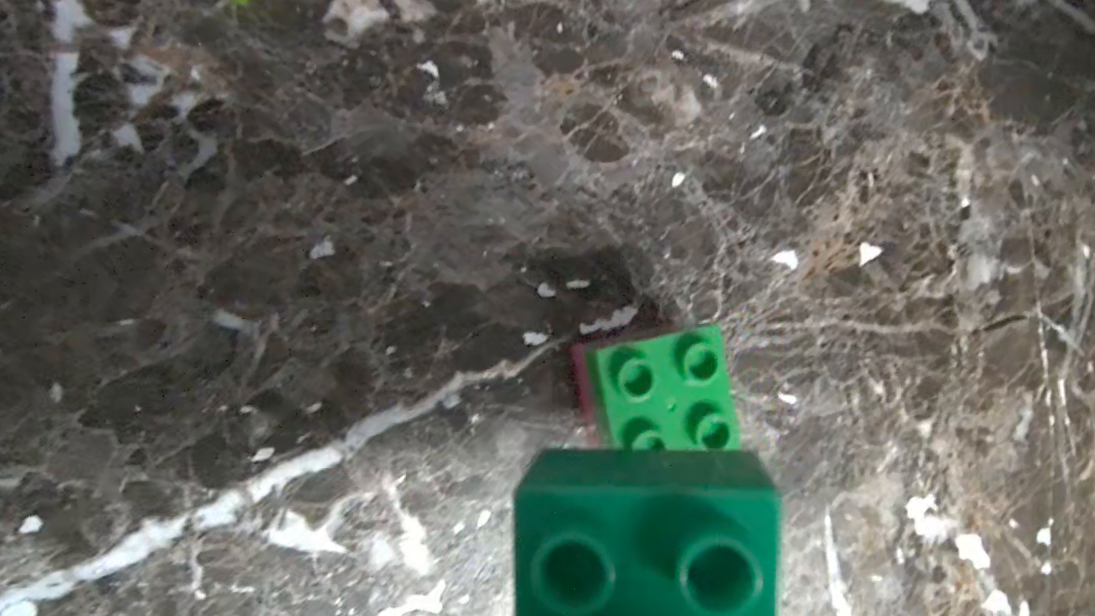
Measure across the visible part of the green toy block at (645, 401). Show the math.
True size: about 3.3 cm
Opposite edges: (594, 411), (730, 386)
Size in pixels = sqrt((730 - 594)^2 + (411 - 386)^2) = 138 px
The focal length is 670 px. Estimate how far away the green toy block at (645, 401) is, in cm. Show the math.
Distance = focal length * true size / size in pixels = 670 * 3.3 / 138 = 16.0 cm
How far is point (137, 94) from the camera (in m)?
0.169
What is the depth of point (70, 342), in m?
0.167
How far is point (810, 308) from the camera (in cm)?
21.0
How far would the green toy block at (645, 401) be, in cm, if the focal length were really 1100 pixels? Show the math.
Distance = focal length * true size / size in pixels = 1100 * 3.3 / 138 = 26.3 cm
